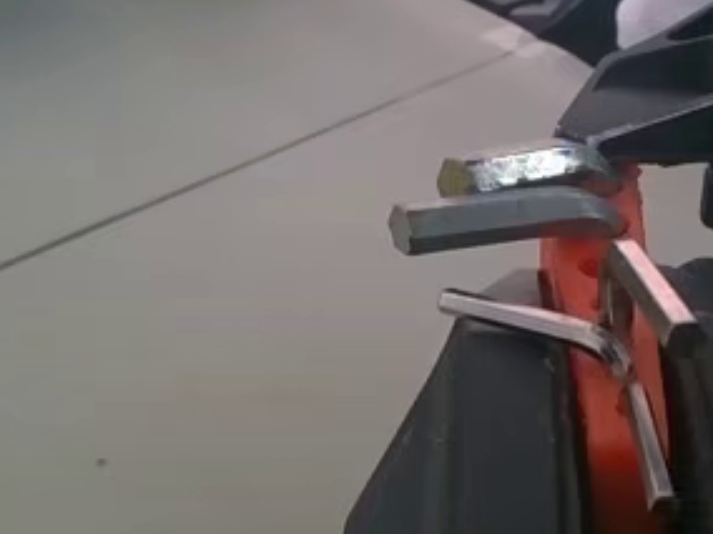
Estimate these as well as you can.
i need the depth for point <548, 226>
8.5 cm
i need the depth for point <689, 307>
7.7 cm
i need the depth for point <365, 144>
46.9 cm
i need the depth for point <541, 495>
6.4 cm
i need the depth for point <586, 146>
9.2 cm
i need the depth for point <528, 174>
8.5 cm
